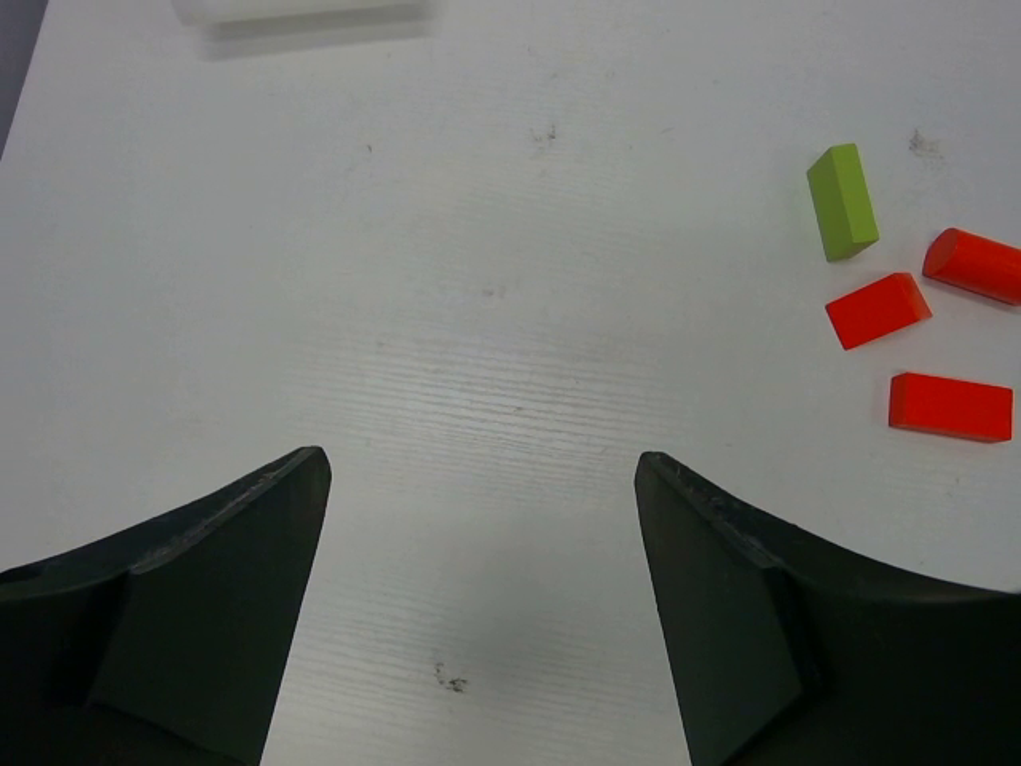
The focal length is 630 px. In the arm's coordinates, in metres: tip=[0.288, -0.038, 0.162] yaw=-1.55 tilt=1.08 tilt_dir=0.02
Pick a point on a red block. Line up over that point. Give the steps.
Red block: pixel (887, 304)
Spot straight below the gripper: (490, 488)
Offset right in the picture ≈ 0.188 m
Offset up in the picture ≈ 0.086 m
Picture right, in the arm's axes = (cos(yaw), sin(yaw)) = (cos(-1.55), sin(-1.55)) = (0.021, -1.000)
Picture up, in the arm's axes = (-sin(yaw), cos(yaw)) = (1.000, 0.021)
Move = offset right × picture right + offset up × picture up = 0.188 × (0.021, -1.000) + 0.086 × (1.000, 0.021) = (0.090, -0.186) m
Goal = tip + move = (0.288, -0.038) + (0.090, -0.186) = (0.378, -0.224) m
Distance to move = √(0.090² + (-0.186)²) = 0.207 m
Lined up already (within 0.02 m)? 0.207 ≥ 0.02, so no
